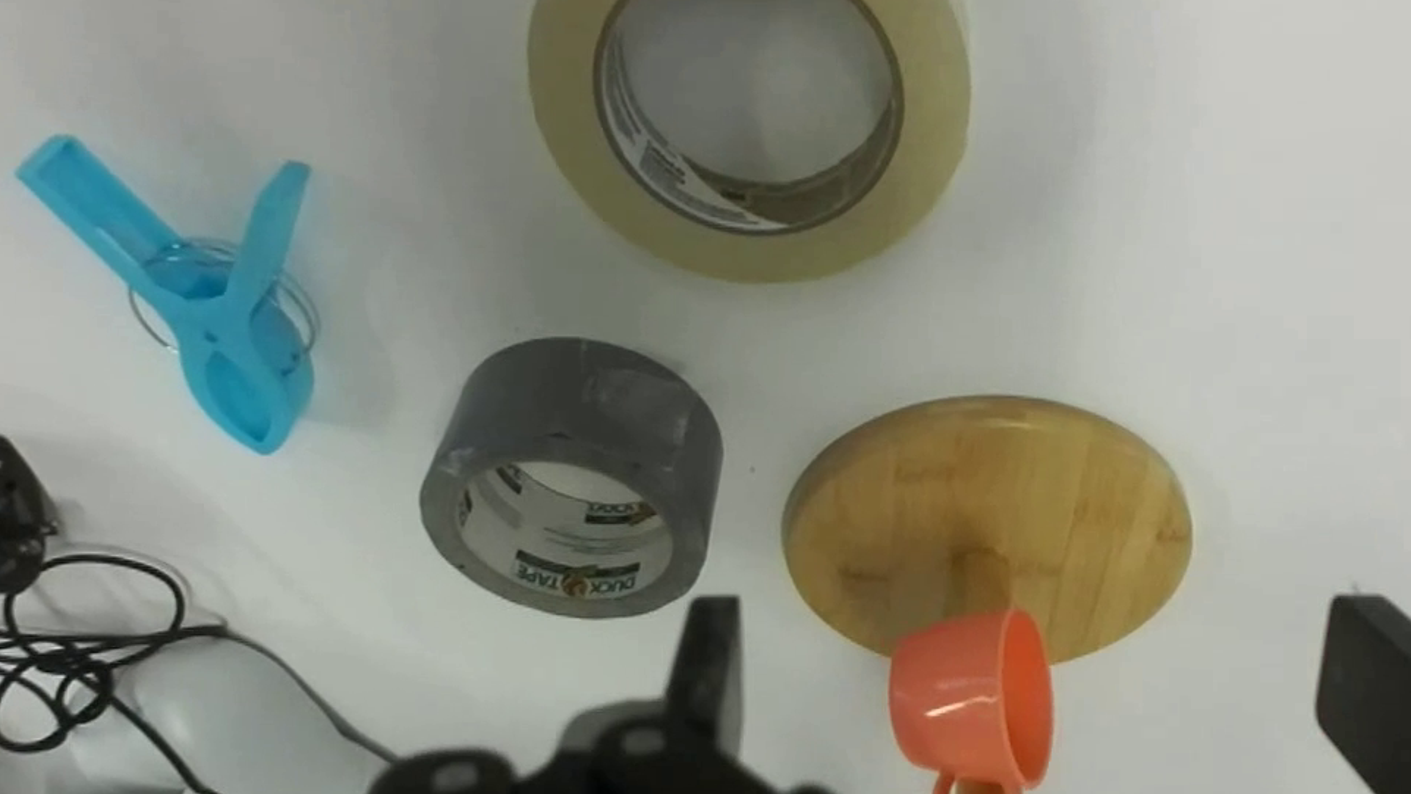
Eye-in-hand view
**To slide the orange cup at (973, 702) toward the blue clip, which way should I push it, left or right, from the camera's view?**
Left

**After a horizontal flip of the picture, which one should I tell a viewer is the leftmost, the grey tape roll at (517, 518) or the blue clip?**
The grey tape roll

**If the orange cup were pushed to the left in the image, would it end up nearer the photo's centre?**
Yes

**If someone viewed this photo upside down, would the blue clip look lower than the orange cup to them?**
Yes

